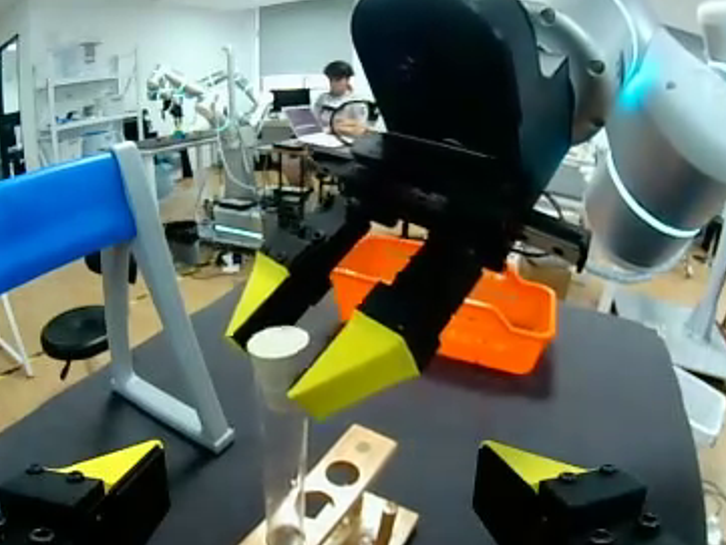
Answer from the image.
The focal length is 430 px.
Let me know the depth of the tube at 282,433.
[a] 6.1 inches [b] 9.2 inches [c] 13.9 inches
a

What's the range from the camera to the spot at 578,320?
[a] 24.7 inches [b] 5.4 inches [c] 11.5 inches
a

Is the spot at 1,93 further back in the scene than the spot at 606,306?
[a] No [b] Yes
b

